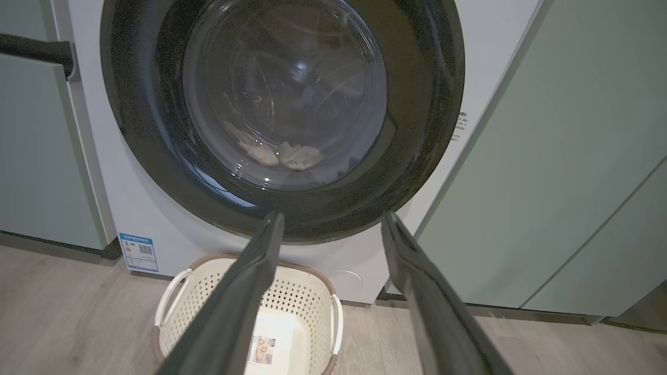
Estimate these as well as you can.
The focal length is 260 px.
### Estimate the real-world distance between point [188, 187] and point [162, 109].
The distance is about 12 cm.

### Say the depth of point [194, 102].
It's roughly 38 cm from the lens.

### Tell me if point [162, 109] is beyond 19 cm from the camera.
Yes.

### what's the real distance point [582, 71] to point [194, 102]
My estimate is 57 cm.

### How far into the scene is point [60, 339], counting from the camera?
Roughly 46 cm.

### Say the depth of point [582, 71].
About 35 cm.

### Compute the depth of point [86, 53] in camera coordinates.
That's 33 cm.

